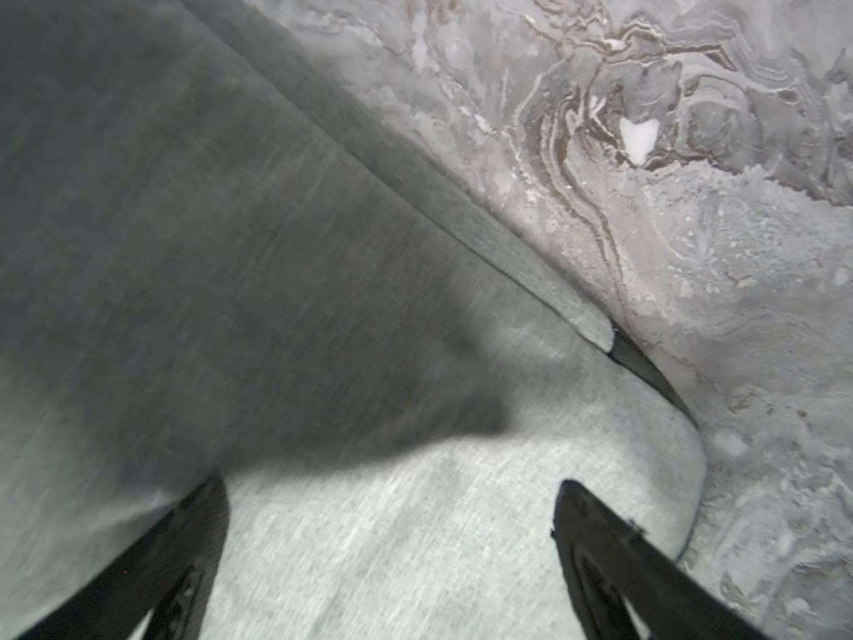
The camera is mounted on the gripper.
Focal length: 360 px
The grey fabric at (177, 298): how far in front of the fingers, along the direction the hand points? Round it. 0.02m
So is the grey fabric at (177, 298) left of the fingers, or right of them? left
